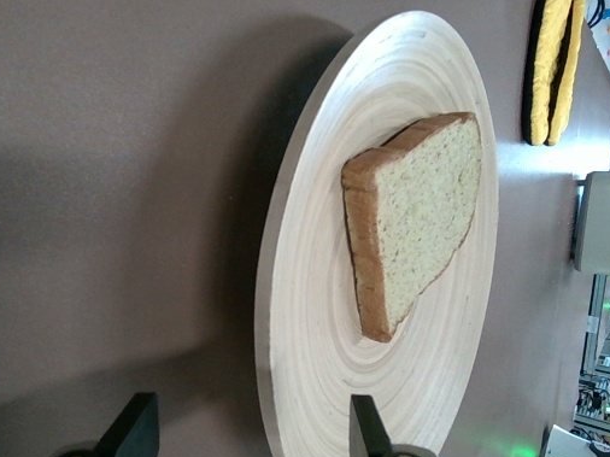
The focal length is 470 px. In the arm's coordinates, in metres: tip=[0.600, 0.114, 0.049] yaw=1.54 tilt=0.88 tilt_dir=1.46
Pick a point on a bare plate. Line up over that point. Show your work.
Bare plate: at (408, 69)
Where the gripper would land: (163, 392)
Offset right in the image: about 0.149 m
Offset up in the image: about 0.149 m
Image right, in the arm's axes = (cos(yaw), sin(yaw)) = (cos(1.54), sin(1.54)) = (0.031, 1.000)
Image up, in the arm's axes = (-sin(yaw), cos(yaw)) = (-1.000, 0.031)
Move = offset right * image right + offset up * image up = 0.149 * (0.031, 1.000) + 0.149 * (-1.000, 0.031) = (-0.144, 0.154) m
New position = tip + move = (0.600, 0.114) + (-0.144, 0.154) = (0.456, 0.268) m
Distance to move = sqrt((-0.144)^2 + 0.154^2) = 0.211 m
Lined up before the move (within 0.02 m)? 0.211 >= 0.02, so no
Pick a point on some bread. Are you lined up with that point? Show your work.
Bread: at (411, 189)
Where the gripper would land: (163, 392)
Offset right in the image: about 0.154 m
Offset up in the image: about 0.081 m
Image right, in the arm's axes = (cos(yaw), sin(yaw)) = (cos(1.54), sin(1.54)) = (0.031, 1.000)
Image up, in the arm's axes = (-sin(yaw), cos(yaw)) = (-1.000, 0.031)
Move = offset right * image right + offset up * image up = 0.154 * (0.031, 1.000) + 0.081 * (-1.000, 0.031) = (-0.076, 0.157) m
New position = tip + move = (0.600, 0.114) + (-0.076, 0.157) = (0.524, 0.271) m
Distance to move = sqrt((-0.076)^2 + 0.157^2) = 0.174 m
Lined up (within 0.02 m)? 0.174 >= 0.02, so no
